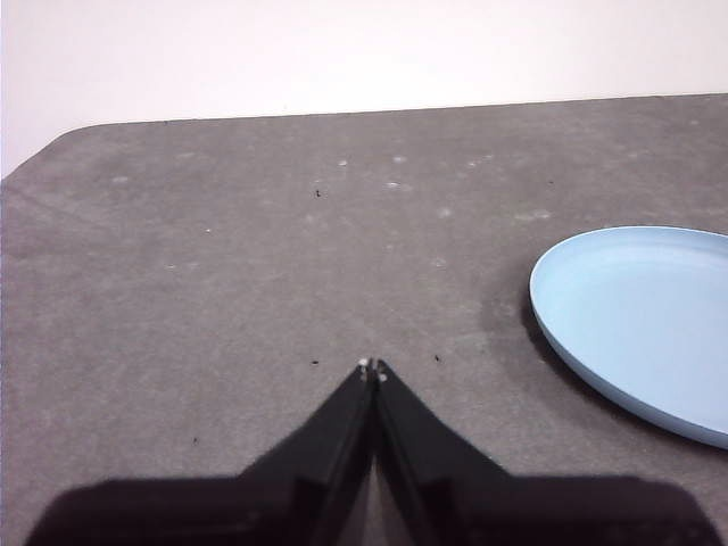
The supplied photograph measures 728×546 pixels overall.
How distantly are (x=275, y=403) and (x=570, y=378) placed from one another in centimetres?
16.4

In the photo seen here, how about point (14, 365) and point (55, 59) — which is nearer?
point (14, 365)

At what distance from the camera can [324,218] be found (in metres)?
0.462

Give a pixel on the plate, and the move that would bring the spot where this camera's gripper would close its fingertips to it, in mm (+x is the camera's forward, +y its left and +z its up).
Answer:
(637, 320), offset (196, -168, -3)

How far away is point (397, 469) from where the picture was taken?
9.0 cm

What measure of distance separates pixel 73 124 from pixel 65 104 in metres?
0.028

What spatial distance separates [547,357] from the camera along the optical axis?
306 mm

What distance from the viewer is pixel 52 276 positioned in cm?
39.0

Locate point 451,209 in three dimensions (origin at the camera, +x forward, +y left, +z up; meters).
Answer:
(0.475, -0.072, 0.059)

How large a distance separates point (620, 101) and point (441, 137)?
0.301 meters

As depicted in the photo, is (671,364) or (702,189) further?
(702,189)

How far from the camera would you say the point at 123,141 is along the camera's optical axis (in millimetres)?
653

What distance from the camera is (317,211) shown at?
1.562 feet

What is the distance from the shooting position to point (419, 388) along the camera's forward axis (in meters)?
0.286

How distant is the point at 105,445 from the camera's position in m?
0.259

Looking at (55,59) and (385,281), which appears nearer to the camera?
(385,281)

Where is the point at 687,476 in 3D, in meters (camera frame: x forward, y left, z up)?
(0.239, -0.145, -0.093)

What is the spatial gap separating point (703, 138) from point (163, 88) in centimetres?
68.9
